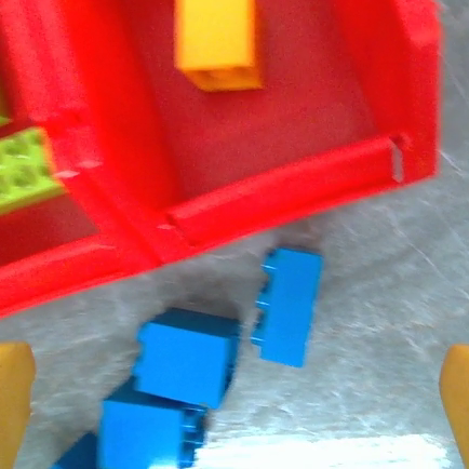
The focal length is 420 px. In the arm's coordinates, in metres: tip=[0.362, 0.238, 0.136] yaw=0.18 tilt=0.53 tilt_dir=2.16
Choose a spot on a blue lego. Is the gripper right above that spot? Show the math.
Blue lego: at (287, 296)
Spot straight below the gripper: (285, 297)
Error right in the picture: about 0.000 m
Error up in the picture: about 0.001 m
Picture right, in the arm's axes = (cos(yaw), sin(yaw)) = (cos(0.18), sin(0.18)) = (0.984, 0.179)
Picture up, in the arm's axes = (-sin(yaw), cos(yaw)) = (-0.179, 0.984)
Move = error right * picture right + error up * picture up = 0.000 * (0.984, 0.179) + 0.001 * (-0.179, 0.984) = (0.000, 0.001) m
Goal = tip + move = (0.362, 0.238) + (0.000, 0.001) = (0.362, 0.239) m
Distance to move = sqrt(0.000^2 + 0.001^2) = 0.001 m
Lined up (within 0.02 m)? 0.001 < 0.02, so yes
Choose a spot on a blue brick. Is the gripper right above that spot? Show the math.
Blue brick: at (148, 431)
Spot straight below the gripper: (285, 297)
Error right in the picture: about -0.062 m
Error up in the picture: about -0.061 m
Picture right, in the arm's axes = (cos(yaw), sin(yaw)) = (cos(0.18), sin(0.18)) = (0.984, 0.179)
Picture up, in the arm's axes = (-sin(yaw), cos(yaw)) = (-0.179, 0.984)
Move = error right * picture right + error up * picture up = -0.062 * (0.984, 0.179) + (-0.061) * (-0.179, 0.984) = (-0.050, -0.071) m
Goal = tip + move = (0.362, 0.238) + (-0.050, -0.071) = (0.312, 0.167) m
Distance to move = sqrt((-0.050)^2 + (-0.071)^2) = 0.087 m
Lined up (within 0.02 m)? 0.087 >= 0.02, so no
